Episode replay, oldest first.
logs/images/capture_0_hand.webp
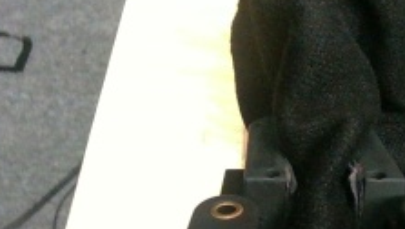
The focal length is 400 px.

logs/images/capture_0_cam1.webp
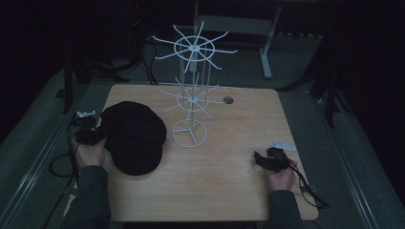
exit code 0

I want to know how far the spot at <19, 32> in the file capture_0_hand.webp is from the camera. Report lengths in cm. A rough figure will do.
about 104 cm
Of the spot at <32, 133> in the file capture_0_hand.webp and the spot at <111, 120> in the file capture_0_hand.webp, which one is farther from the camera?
the spot at <32, 133> in the file capture_0_hand.webp
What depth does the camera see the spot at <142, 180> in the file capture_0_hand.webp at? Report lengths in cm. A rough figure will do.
about 20 cm
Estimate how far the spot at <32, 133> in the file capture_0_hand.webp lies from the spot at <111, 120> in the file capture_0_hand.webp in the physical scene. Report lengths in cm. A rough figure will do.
about 75 cm
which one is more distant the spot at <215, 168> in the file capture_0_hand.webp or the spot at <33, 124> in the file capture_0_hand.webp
the spot at <33, 124> in the file capture_0_hand.webp
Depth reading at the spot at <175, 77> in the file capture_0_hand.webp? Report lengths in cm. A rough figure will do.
about 23 cm
